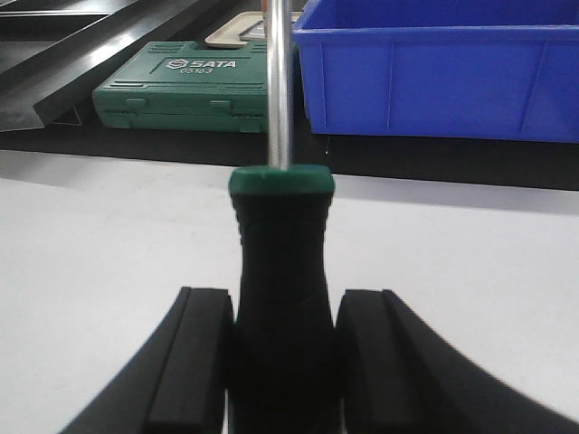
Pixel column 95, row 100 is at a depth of 80.1 centimeters.
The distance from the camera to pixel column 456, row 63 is 61.8 centimeters.
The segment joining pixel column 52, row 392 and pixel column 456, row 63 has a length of 62.7 centimeters.
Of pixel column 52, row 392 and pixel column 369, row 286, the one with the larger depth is pixel column 369, row 286.
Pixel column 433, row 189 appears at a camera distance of 66.6 centimeters.
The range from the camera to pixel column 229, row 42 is 111.3 centimeters.
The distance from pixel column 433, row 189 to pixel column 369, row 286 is 21.4 centimeters.
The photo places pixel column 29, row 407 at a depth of 44.6 centimeters.
